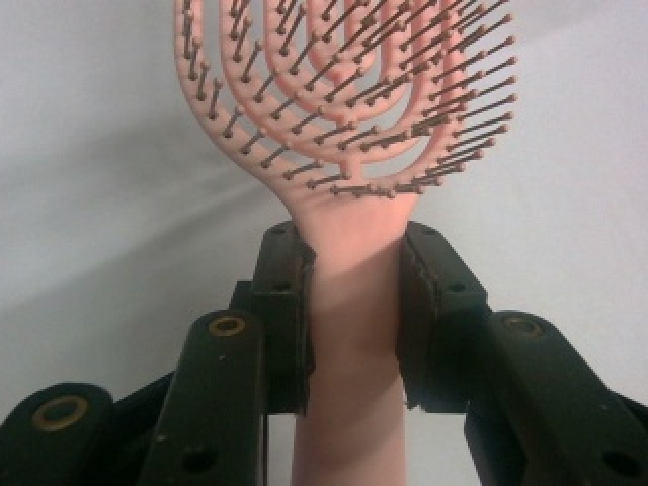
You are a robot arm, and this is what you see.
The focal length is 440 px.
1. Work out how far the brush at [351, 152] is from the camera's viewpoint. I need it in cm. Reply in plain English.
The photo places the brush at [351, 152] at a depth of 8.6 cm.
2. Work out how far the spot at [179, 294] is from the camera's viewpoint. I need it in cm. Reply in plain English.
The photo places the spot at [179, 294] at a depth of 15.0 cm.
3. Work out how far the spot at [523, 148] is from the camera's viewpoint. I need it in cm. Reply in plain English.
The photo places the spot at [523, 148] at a depth of 20.9 cm.
